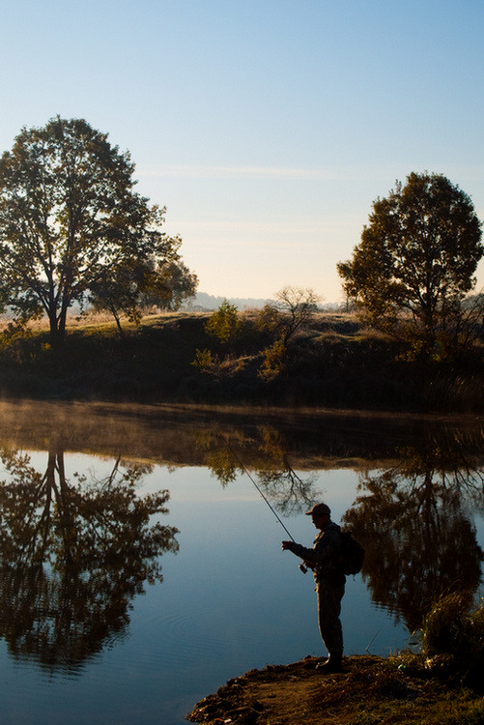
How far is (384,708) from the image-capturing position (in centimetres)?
606

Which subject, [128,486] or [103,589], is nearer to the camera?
[103,589]

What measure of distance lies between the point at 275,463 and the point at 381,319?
21.1 m

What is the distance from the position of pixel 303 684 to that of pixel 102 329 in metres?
44.7

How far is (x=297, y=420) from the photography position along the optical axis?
32531 millimetres

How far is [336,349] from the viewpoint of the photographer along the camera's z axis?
42.3 m

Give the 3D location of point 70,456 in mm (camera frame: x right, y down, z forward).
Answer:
(-4972, 2724, 21750)

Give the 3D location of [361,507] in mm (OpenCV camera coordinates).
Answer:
(2477, 2987, 15555)

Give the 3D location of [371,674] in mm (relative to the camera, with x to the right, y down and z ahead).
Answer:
(1183, 2848, 6875)

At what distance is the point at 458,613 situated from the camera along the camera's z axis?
7148 mm

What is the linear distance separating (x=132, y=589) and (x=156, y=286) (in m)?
38.0

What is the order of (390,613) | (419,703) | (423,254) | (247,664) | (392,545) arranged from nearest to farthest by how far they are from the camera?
(419,703) → (247,664) → (390,613) → (392,545) → (423,254)

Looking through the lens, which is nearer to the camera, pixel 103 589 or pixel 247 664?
pixel 247 664

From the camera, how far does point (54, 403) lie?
38812mm

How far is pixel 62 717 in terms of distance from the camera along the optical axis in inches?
263

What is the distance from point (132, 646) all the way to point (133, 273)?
39.5m

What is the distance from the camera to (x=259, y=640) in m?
8.48

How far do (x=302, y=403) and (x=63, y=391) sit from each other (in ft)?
46.9

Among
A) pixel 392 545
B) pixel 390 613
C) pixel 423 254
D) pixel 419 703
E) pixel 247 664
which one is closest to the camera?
pixel 419 703

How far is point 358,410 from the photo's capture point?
37.5m

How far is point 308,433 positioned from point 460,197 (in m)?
16.7

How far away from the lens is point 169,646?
8.25 meters
